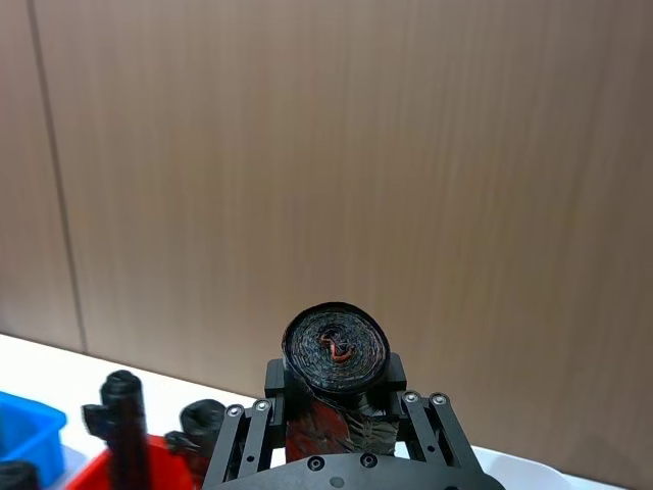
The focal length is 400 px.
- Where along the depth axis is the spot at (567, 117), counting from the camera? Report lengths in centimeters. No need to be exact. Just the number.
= 40
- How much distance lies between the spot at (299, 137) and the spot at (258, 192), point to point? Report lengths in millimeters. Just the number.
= 90
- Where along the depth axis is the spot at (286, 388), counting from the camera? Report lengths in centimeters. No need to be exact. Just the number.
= 14
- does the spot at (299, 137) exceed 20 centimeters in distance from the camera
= yes
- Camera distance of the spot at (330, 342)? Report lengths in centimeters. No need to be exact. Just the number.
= 14
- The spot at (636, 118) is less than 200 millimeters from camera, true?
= no
